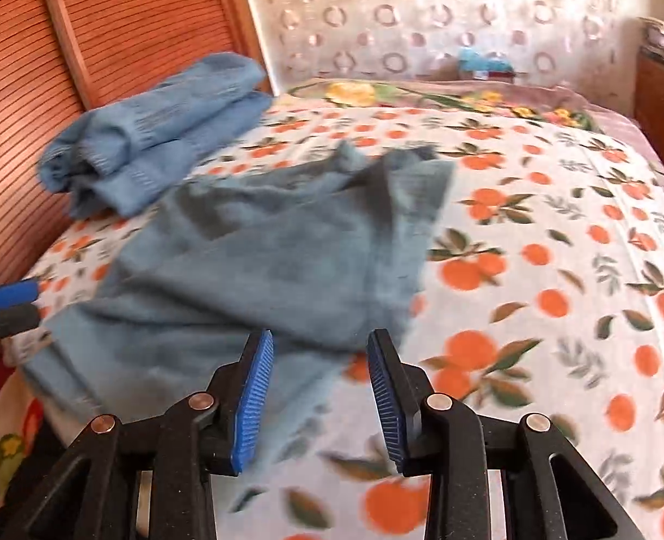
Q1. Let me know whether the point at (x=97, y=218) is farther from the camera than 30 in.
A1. no

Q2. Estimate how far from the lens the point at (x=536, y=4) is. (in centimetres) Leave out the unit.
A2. 105.8

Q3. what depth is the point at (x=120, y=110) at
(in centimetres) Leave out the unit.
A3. 26.1

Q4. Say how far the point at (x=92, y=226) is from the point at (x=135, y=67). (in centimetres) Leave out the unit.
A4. 69.5

